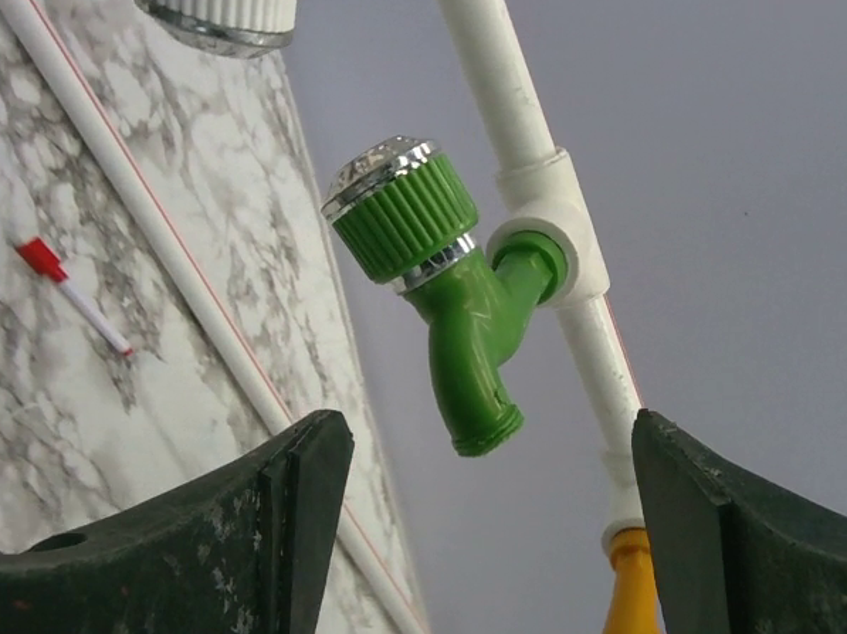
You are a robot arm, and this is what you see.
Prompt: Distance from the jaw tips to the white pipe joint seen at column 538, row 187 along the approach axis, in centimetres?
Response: Along the tool axis, the white pipe joint seen at column 538, row 187 sits beyond the tool tip by 12.2 centimeters.

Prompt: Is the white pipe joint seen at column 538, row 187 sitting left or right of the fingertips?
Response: To grasp the white pipe joint seen at column 538, row 187, the jaws have to slide right.

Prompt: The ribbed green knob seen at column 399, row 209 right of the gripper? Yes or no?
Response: no

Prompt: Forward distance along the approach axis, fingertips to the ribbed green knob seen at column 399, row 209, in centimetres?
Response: Measured along the approach axis, the fingertips are short of the ribbed green knob seen at column 399, row 209 by 4.5 centimeters.

